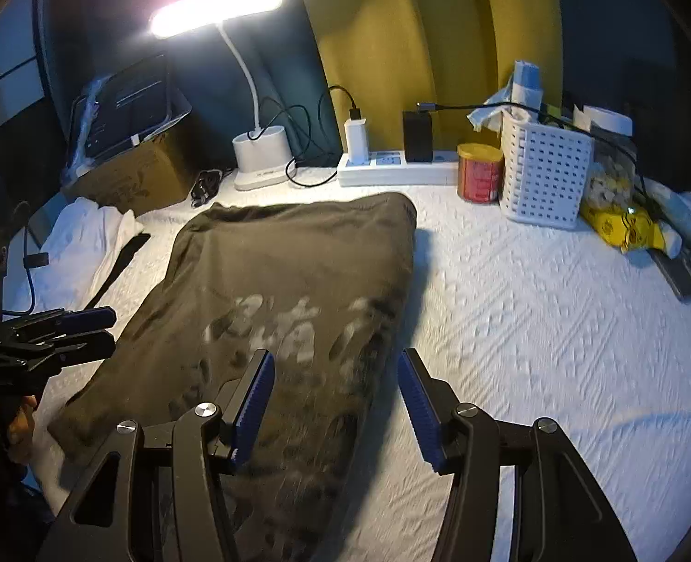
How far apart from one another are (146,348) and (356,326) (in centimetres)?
17.4

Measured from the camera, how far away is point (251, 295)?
0.722 ft

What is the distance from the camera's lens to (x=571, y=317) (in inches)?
6.90

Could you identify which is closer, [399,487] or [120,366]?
[399,487]

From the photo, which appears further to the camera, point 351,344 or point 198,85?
point 198,85

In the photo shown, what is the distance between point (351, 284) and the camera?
0.21 metres

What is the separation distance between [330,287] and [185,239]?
187 mm

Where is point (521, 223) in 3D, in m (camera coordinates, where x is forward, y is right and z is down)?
(0.269, 0.196, -0.063)

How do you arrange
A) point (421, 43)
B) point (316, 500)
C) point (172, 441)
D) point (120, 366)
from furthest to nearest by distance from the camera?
point (421, 43) > point (120, 366) > point (316, 500) > point (172, 441)

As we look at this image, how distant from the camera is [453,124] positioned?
329mm

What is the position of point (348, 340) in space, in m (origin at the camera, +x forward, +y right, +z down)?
(0.173, 0.002, 0.036)

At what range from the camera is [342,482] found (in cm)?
11.8

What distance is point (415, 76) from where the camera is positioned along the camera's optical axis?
0.943ft

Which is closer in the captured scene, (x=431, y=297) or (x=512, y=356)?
(x=512, y=356)

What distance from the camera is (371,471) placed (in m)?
0.13

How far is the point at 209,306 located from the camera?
217 millimetres

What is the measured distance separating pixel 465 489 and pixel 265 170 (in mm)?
471

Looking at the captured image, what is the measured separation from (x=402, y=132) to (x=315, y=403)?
1.188 feet

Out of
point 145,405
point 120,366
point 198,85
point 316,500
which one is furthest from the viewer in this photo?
point 198,85

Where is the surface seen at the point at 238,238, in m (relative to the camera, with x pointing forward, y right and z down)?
(0.275, -0.108, -0.043)

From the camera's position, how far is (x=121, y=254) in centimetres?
31.8

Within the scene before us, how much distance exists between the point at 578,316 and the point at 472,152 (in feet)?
0.69

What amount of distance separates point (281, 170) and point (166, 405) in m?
0.38
